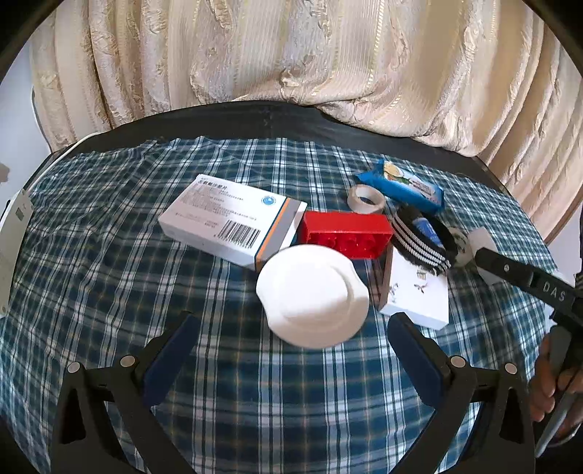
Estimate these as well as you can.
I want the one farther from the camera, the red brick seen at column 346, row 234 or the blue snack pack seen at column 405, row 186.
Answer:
The blue snack pack.
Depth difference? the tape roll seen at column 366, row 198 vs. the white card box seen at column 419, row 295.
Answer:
Around 7.3 cm.
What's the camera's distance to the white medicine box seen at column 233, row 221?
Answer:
Around 15.6 cm.
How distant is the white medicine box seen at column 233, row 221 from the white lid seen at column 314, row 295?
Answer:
Around 7.7 cm.
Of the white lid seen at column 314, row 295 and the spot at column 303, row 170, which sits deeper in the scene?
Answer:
The spot at column 303, row 170.
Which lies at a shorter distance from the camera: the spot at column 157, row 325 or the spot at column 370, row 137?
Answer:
The spot at column 157, row 325.
